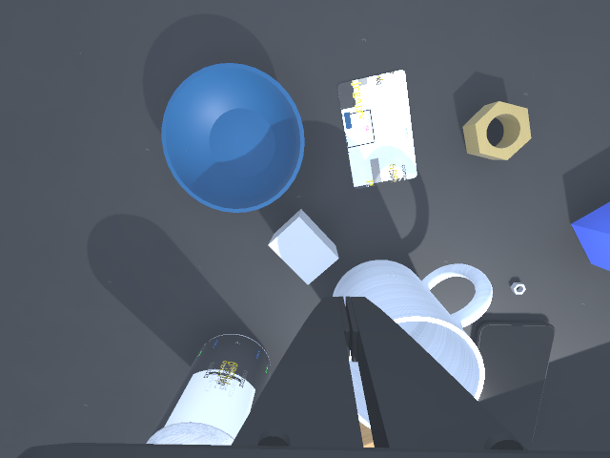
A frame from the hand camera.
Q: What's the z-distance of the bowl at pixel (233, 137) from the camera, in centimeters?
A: 25.3
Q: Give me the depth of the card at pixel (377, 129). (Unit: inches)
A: 9.9
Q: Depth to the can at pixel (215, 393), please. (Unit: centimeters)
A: 22.2
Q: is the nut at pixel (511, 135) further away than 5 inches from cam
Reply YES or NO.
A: YES.
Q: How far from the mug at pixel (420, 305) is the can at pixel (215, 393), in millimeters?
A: 158
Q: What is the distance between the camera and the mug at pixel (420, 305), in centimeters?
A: 19.4
